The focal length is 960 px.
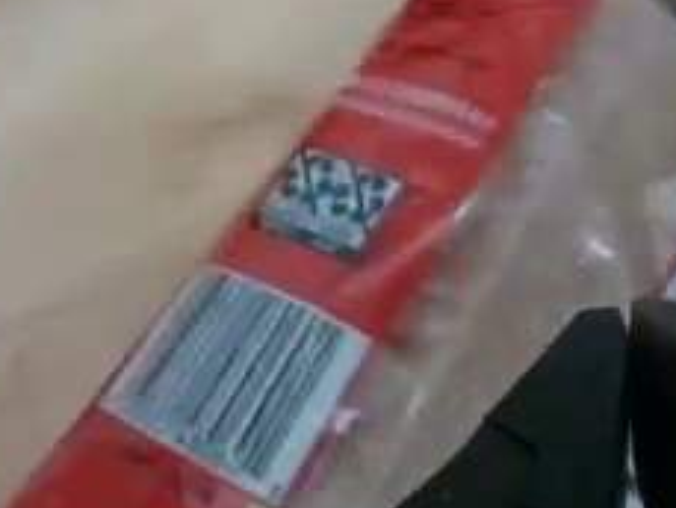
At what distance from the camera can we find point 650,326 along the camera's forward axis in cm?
9.0

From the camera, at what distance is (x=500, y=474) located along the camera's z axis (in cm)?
6.6

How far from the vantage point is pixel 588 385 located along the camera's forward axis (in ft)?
0.26

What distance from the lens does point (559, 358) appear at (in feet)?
0.29

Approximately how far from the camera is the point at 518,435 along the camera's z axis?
72 mm

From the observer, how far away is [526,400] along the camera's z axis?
3.06 inches
